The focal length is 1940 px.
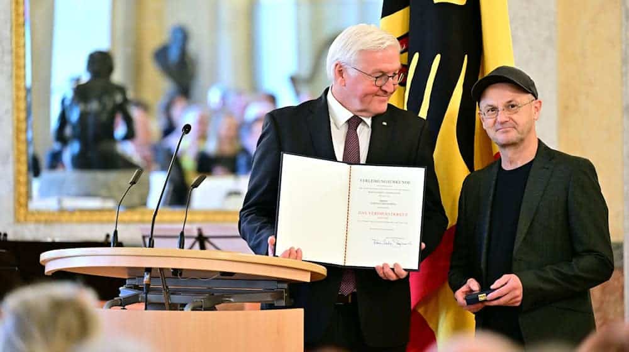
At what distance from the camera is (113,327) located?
5.64 m

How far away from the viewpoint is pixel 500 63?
8680 millimetres

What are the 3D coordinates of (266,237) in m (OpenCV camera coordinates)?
(-0.17, 0.22, 7.03)

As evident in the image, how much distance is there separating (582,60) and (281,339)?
7154mm

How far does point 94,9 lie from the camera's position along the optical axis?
14102 mm

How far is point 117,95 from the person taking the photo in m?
14.2

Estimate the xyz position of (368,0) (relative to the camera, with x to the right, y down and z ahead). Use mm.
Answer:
(393, -1265, 14016)

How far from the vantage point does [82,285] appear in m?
3.58

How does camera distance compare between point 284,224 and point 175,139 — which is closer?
point 284,224

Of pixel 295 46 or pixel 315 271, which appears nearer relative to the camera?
pixel 315 271

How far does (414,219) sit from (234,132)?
7.05 metres

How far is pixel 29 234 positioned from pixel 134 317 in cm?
884

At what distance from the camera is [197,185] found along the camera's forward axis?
22.2 ft

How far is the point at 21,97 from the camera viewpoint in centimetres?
1418

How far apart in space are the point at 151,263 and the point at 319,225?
65.5 inches

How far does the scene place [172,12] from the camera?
46.5 ft

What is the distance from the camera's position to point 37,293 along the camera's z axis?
3.10 m

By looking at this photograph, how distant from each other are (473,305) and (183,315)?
195cm

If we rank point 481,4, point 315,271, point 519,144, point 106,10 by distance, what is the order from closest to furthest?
1. point 315,271
2. point 519,144
3. point 481,4
4. point 106,10

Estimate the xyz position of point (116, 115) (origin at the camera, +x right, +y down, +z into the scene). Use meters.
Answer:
(-1.46, -0.44, 14.23)

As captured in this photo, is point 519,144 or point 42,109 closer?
point 519,144

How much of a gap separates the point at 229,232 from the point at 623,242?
2.80 metres

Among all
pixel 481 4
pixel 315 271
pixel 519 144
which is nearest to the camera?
pixel 315 271
